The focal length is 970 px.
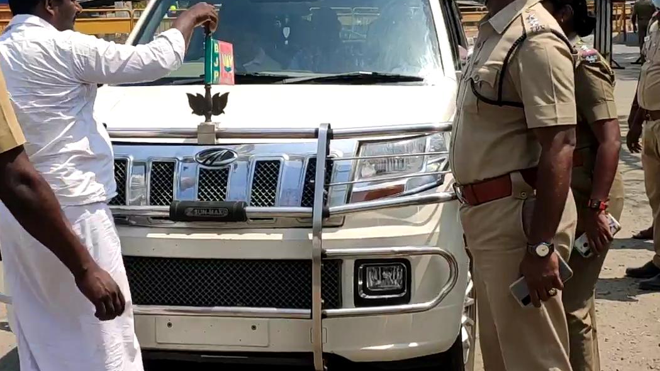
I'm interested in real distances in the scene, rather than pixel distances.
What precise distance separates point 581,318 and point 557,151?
1135 mm

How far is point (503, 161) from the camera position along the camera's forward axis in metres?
3.15

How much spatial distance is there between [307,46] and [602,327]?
229cm

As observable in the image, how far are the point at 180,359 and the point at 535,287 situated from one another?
61.9 inches

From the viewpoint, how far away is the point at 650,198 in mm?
6449

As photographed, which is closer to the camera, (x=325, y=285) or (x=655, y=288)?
(x=325, y=285)

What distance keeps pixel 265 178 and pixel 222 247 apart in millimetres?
316

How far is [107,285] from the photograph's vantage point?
10.1 feet

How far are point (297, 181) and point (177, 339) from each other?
0.79 m

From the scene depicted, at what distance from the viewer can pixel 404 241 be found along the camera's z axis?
374 cm

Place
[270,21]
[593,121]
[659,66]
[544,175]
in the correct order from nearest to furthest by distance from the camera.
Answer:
[544,175], [593,121], [270,21], [659,66]

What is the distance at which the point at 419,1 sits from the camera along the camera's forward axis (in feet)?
17.0

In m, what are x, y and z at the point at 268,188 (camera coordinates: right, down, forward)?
(-0.24, 0.01, 3.76)

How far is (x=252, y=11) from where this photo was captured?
5184 mm

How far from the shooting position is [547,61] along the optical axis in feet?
9.86

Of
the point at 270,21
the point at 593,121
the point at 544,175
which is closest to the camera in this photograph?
the point at 544,175

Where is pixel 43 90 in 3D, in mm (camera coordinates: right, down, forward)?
(-969, -320, 3249)

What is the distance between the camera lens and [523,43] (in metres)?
3.05

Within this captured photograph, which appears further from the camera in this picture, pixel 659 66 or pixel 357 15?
pixel 659 66

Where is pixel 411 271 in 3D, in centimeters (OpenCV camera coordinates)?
(31, 33, 375)

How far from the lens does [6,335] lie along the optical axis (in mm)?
5335

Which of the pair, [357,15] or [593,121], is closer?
[593,121]

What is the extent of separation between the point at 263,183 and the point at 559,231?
1182 millimetres
